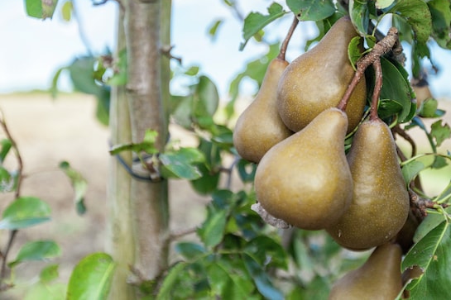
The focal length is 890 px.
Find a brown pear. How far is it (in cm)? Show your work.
Location: (373, 191)
Edges: (367, 249), (380, 120)
Size in pixels = sqrt((380 - 367)^2 + (249 - 120)^2) = 130 px
Real size: about 9.8 cm
Distance = focal length * real size / size in pixels = 890 * 9.8 / 130 = 67.1 cm
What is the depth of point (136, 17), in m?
0.966
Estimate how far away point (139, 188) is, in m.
0.984
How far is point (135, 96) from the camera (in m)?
0.972
